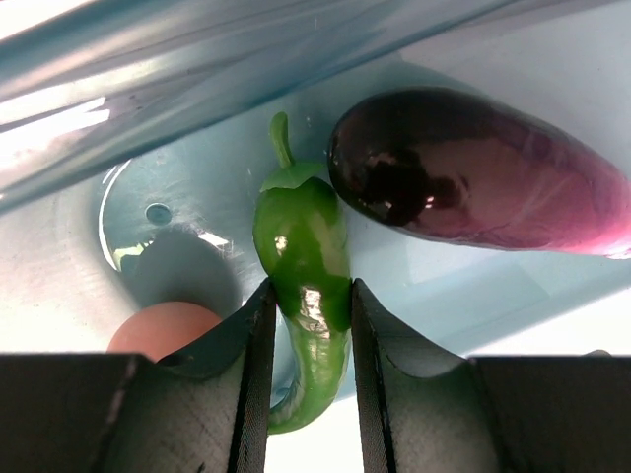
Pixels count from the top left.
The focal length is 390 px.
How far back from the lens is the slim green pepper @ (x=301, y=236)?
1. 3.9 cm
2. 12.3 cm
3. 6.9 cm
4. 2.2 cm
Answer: 2
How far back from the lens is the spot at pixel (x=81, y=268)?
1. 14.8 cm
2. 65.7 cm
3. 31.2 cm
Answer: 1
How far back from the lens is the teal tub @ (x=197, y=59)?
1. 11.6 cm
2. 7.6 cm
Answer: 1
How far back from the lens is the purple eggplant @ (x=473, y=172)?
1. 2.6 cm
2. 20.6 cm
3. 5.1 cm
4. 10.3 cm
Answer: 4
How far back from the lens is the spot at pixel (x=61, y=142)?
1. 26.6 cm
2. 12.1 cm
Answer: 2
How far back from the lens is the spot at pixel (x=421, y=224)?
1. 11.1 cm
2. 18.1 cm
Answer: 1
